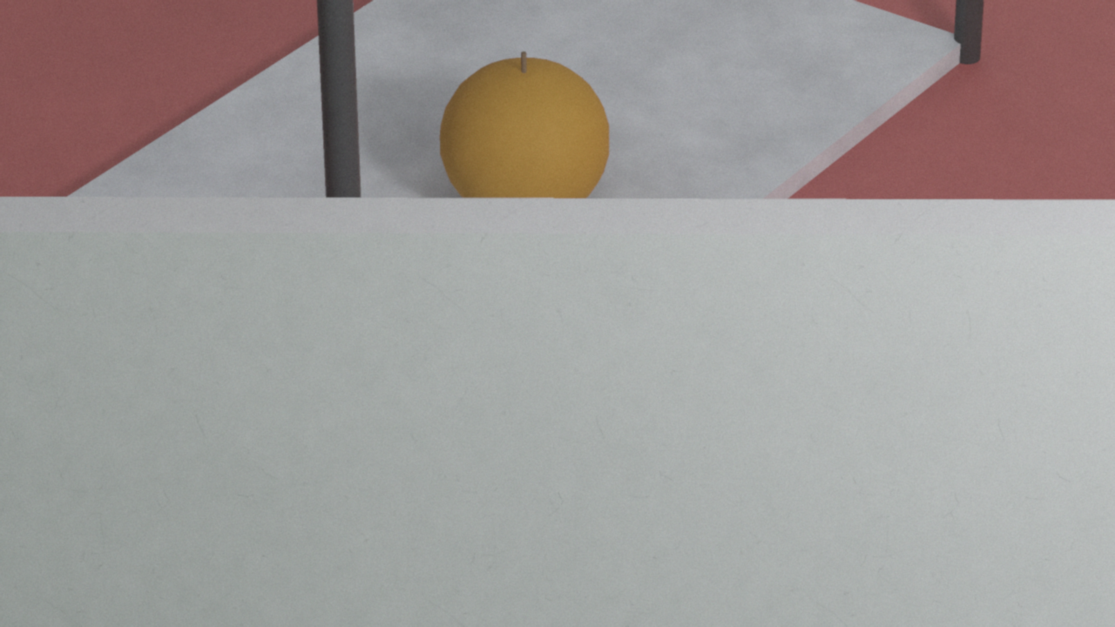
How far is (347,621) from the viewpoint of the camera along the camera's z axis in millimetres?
1238

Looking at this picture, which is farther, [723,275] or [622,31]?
[622,31]

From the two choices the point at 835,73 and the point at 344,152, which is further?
the point at 835,73

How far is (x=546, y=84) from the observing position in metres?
1.784

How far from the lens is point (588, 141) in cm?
178.4

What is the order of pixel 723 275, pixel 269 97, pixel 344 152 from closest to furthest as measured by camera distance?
pixel 723 275 < pixel 344 152 < pixel 269 97

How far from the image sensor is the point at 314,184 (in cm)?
185.0

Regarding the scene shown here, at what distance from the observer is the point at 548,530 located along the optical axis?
1.217 metres

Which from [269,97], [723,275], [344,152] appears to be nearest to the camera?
[723,275]

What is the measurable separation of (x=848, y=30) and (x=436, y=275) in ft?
2.753

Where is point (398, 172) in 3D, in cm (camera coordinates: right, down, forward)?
(-7.7, -6.8, 185.8)

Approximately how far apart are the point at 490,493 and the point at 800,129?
0.710m

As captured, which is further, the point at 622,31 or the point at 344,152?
the point at 622,31

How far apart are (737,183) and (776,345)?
2.218ft

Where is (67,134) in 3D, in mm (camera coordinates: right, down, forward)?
(-243, -89, 1911)

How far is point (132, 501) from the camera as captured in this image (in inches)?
47.74

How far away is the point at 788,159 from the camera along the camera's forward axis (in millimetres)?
1866

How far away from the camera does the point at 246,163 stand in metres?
1.866

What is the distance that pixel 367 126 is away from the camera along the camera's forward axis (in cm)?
189.4

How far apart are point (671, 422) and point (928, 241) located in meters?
0.101

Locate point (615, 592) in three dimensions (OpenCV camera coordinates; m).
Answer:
(0.018, 0.089, 1.230)

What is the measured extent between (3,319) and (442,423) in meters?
0.138

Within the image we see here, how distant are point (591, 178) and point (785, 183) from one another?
0.109m
